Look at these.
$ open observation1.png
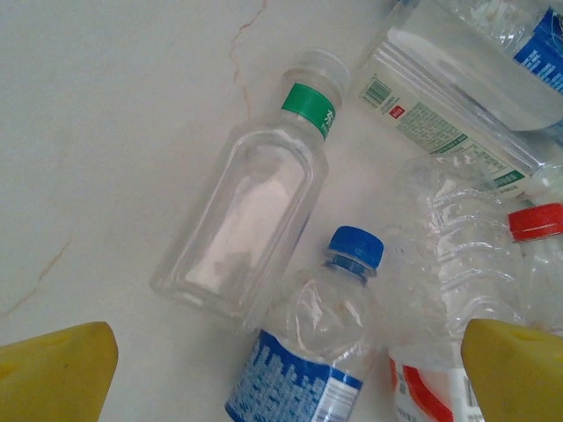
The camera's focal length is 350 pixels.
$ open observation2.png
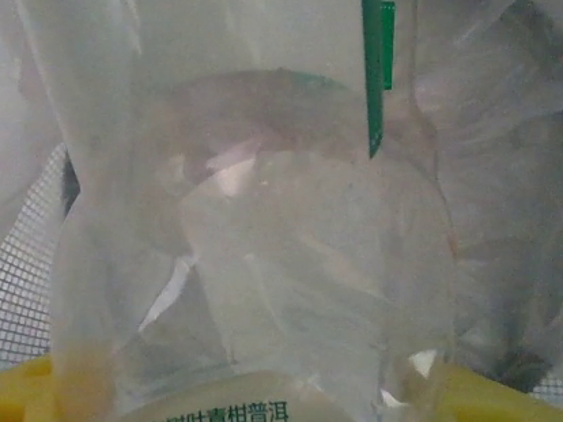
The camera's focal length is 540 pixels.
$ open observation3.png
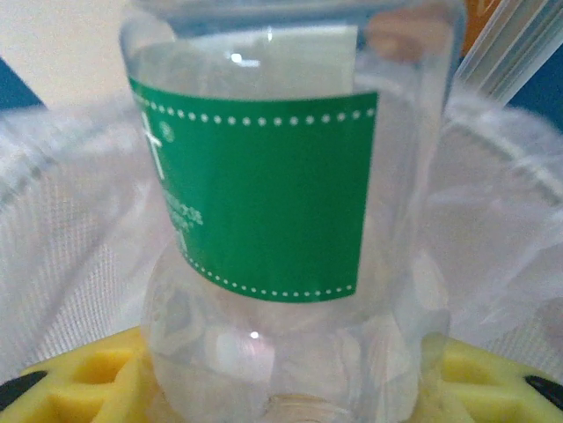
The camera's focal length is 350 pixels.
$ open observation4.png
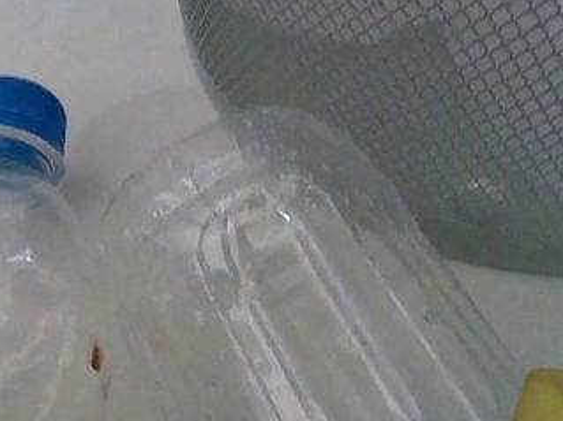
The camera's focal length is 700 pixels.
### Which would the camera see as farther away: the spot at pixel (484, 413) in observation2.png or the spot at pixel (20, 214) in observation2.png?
spot at pixel (20, 214) in observation2.png

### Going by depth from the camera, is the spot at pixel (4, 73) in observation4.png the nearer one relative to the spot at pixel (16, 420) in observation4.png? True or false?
false

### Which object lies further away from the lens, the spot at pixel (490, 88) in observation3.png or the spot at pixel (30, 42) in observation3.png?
spot at pixel (490, 88) in observation3.png

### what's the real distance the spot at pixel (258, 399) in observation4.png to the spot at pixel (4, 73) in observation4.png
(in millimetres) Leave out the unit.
162

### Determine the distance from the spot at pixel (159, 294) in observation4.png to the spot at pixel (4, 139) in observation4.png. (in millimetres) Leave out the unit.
64

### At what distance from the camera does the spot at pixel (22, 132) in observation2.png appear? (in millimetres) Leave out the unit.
231

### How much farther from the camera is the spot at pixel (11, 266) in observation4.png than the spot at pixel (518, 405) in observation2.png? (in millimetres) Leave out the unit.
68

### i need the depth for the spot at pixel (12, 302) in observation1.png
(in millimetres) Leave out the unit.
198

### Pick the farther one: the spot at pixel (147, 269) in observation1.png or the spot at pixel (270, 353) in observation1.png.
spot at pixel (147, 269) in observation1.png

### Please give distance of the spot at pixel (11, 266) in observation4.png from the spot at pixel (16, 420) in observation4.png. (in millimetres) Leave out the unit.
33

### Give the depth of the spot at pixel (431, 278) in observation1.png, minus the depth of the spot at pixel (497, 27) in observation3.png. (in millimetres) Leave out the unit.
-105

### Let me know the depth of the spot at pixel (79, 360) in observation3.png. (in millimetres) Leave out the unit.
63

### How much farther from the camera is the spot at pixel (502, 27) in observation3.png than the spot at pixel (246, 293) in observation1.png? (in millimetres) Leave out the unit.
114

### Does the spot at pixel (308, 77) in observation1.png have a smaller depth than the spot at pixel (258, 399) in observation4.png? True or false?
false

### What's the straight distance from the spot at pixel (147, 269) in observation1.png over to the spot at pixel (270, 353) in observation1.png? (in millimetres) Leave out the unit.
94

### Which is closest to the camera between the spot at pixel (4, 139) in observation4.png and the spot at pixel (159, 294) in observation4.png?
spot at pixel (159, 294) in observation4.png

